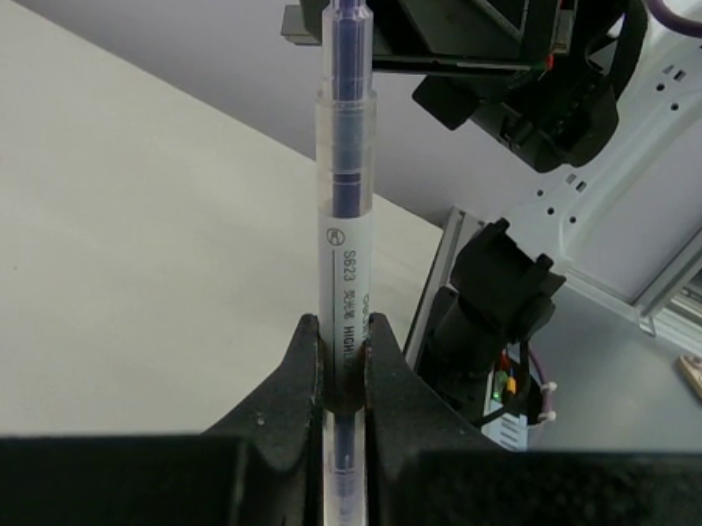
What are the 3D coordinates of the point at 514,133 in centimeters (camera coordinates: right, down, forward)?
(7.9, -6.3, 29.2)

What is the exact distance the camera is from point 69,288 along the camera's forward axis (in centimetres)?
47.9

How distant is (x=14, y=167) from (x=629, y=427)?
66.1cm

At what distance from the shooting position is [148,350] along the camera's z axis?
46.5cm

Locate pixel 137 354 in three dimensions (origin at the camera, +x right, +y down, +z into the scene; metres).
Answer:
(-0.160, 0.068, 0.458)

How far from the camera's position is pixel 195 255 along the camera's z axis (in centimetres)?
56.7

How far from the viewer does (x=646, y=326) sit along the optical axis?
0.817m

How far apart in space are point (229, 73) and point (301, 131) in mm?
127

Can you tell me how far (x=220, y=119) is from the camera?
2.584 ft

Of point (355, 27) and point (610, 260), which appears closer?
point (355, 27)

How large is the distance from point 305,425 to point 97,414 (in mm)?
373

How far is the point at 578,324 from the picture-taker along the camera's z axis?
0.755 meters

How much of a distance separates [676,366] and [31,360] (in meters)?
0.724

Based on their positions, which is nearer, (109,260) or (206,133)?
(109,260)

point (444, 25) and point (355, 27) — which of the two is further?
point (444, 25)

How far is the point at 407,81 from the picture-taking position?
0.789 m

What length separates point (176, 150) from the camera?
0.691 meters
